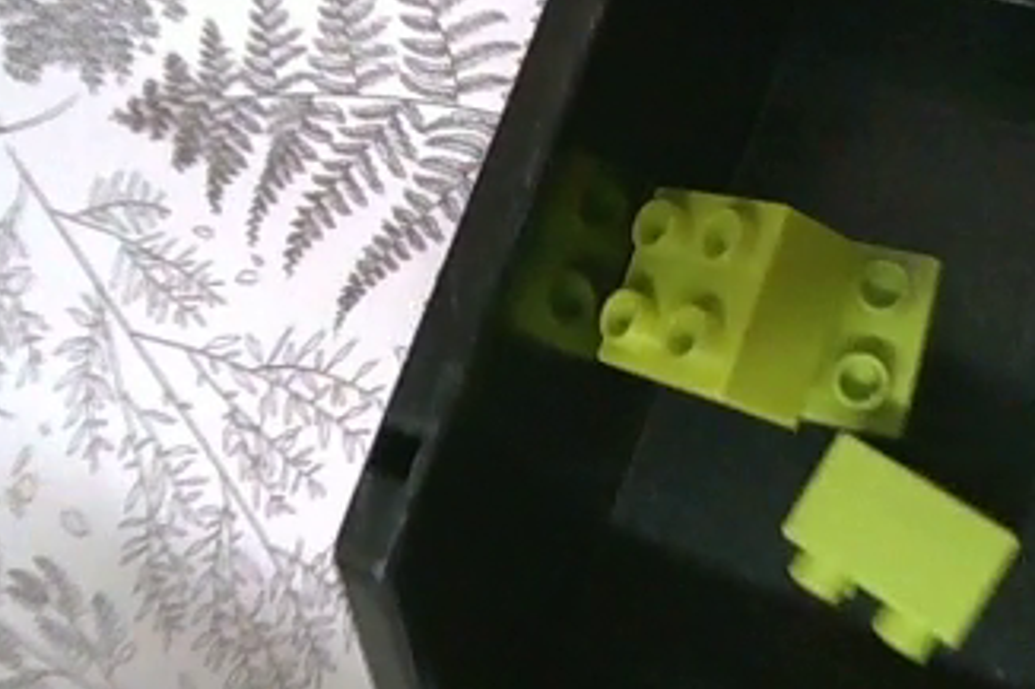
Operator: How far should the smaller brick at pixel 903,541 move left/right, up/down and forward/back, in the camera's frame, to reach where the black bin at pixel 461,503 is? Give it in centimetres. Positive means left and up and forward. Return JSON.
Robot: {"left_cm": 6.6, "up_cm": 0.8, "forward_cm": -1.0}
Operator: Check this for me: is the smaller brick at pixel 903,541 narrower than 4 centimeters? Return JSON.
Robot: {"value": true}
